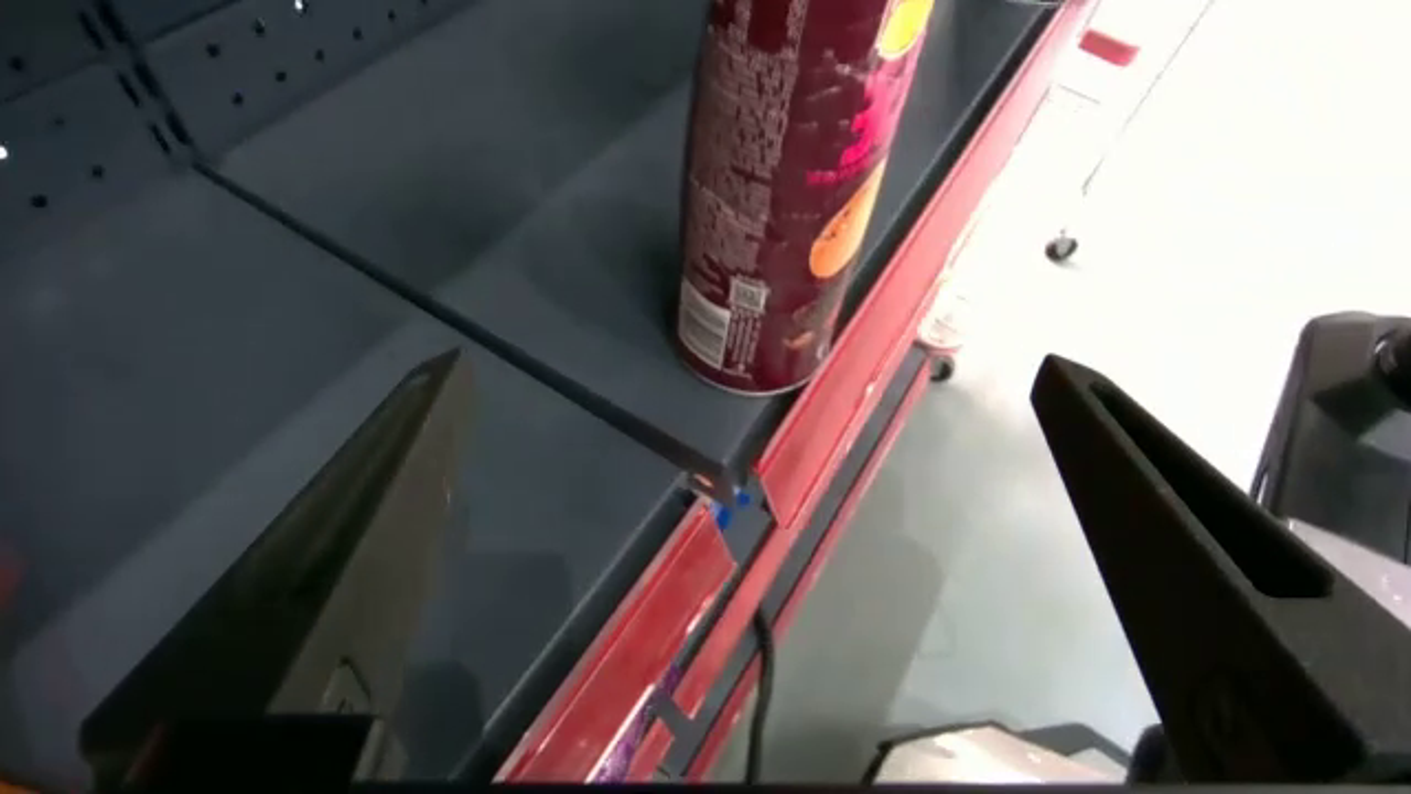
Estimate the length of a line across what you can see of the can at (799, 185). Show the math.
Real span ≈ 5.8 cm
Edge pixels: (689, 154), (871, 206)
Span in the image = √((871 − 689)² + (206 − 154)²) = 189 px
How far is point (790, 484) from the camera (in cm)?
29.2
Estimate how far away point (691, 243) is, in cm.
24.4
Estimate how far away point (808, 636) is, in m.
1.119
